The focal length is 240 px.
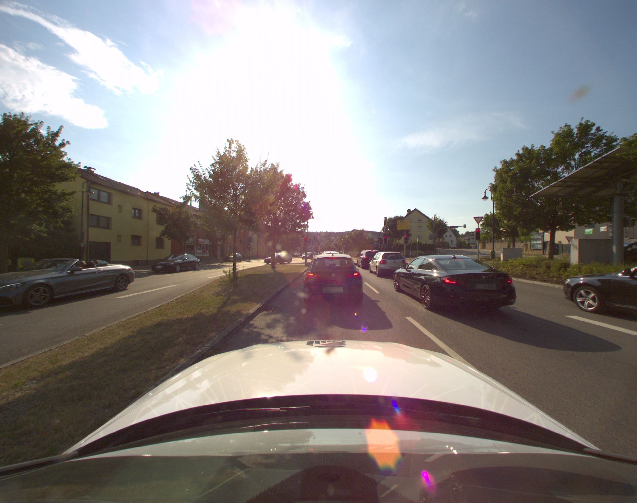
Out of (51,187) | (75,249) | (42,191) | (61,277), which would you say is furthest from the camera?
(75,249)

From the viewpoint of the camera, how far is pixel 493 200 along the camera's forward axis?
16448 mm

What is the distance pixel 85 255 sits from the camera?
19040 millimetres

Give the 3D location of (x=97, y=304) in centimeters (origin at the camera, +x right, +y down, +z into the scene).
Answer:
(-676, 161, 714)

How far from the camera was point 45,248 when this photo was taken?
17.1 metres

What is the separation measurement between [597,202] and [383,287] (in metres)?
15.8

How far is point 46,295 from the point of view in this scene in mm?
7003

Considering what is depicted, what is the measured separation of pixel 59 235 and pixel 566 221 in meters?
33.7

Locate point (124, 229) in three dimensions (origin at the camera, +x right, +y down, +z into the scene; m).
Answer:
(-18.96, -1.99, 22.84)

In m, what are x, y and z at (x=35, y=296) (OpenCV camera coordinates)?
(-8.28, 1.33, 6.87)

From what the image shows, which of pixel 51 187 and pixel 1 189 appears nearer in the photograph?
pixel 1 189

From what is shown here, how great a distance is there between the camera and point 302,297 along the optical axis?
7.87 m

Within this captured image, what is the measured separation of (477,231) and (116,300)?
2712cm

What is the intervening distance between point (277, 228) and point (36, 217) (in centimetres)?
1380

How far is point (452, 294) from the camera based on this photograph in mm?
5254

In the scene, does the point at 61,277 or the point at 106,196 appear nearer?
the point at 61,277

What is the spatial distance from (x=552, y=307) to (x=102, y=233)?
94.8ft

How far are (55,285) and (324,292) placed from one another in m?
8.24

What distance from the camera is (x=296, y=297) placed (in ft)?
25.8

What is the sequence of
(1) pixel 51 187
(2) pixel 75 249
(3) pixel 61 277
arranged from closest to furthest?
(3) pixel 61 277 < (1) pixel 51 187 < (2) pixel 75 249

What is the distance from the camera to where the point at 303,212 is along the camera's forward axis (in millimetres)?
18165

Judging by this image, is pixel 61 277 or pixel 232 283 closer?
pixel 61 277

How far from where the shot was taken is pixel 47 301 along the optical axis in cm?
716
